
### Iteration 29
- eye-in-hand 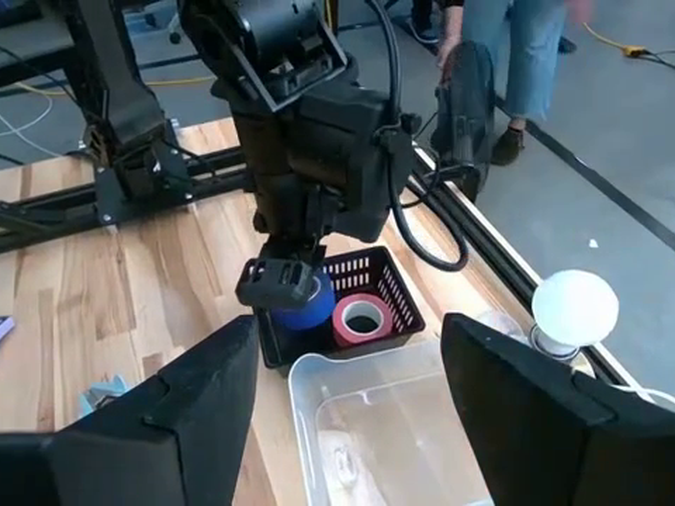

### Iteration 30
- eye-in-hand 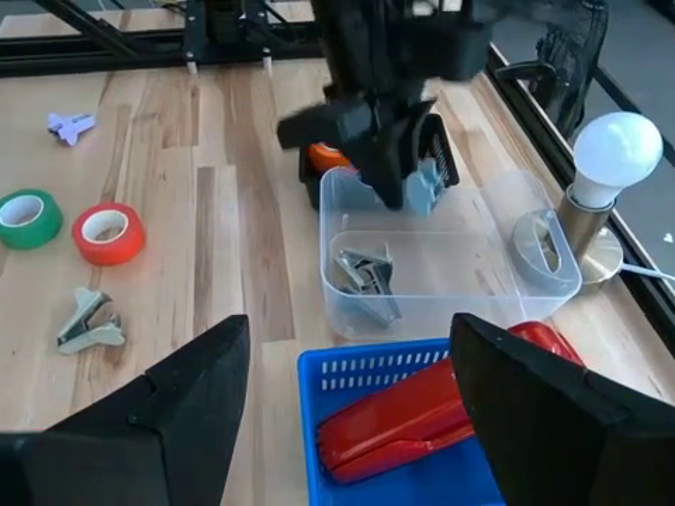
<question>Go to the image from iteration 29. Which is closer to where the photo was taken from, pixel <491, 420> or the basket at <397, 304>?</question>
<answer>pixel <491, 420></answer>
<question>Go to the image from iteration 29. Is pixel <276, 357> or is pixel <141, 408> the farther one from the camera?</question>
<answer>pixel <276, 357></answer>
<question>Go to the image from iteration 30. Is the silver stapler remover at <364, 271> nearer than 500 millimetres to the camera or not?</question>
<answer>yes</answer>
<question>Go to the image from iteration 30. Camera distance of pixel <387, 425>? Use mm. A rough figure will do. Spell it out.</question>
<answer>two hundred eighty millimetres</answer>
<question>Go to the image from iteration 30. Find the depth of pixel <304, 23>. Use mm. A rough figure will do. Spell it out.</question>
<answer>six hundred ninety-eight millimetres</answer>
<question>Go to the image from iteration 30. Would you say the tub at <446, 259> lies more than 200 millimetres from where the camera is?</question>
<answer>yes</answer>
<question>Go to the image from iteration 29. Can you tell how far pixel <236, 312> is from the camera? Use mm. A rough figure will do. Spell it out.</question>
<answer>five hundred nine millimetres</answer>
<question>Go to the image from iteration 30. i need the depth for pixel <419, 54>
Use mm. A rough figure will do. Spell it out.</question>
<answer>three hundred millimetres</answer>
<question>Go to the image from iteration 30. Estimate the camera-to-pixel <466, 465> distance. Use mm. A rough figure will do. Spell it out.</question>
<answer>three hundred thirty-five millimetres</answer>
